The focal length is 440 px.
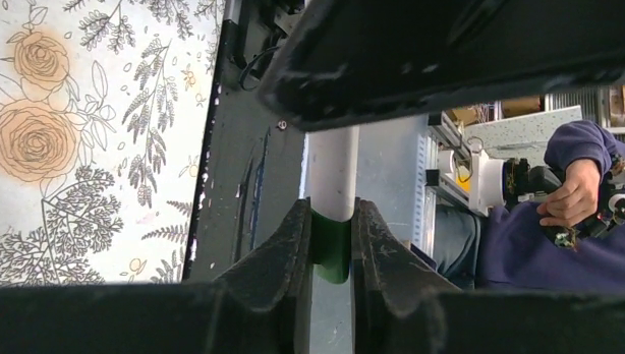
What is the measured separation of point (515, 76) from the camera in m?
0.069

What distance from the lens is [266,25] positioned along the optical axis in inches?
14.42

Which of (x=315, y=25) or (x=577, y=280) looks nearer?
(x=315, y=25)

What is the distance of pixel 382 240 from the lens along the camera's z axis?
10.2 cm

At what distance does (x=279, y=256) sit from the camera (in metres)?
0.093

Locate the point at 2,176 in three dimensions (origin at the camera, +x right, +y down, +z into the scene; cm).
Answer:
(-14.4, -0.1, 21.4)

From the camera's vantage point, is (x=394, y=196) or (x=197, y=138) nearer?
(x=197, y=138)

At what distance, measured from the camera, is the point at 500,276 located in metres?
0.944

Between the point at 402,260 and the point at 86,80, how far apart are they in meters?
0.223

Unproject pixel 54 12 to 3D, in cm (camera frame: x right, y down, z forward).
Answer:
(-13.3, -8.5, 23.1)

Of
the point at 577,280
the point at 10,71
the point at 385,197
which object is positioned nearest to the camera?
the point at 10,71

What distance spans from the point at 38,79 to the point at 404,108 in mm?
216

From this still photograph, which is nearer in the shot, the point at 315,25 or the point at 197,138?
the point at 315,25

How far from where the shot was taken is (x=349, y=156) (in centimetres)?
10.7

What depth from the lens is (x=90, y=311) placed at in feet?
0.112

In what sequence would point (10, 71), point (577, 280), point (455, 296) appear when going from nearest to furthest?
point (455, 296) < point (10, 71) < point (577, 280)

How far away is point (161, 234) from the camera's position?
0.951ft

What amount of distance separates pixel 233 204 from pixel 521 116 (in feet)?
10.443

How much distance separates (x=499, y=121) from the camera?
10.315ft

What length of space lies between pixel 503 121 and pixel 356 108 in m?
3.384

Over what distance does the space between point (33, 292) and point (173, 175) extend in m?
0.271

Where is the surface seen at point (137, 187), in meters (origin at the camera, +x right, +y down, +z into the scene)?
(-0.106, 0.006, 0.275)

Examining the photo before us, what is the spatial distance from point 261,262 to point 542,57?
0.210 ft
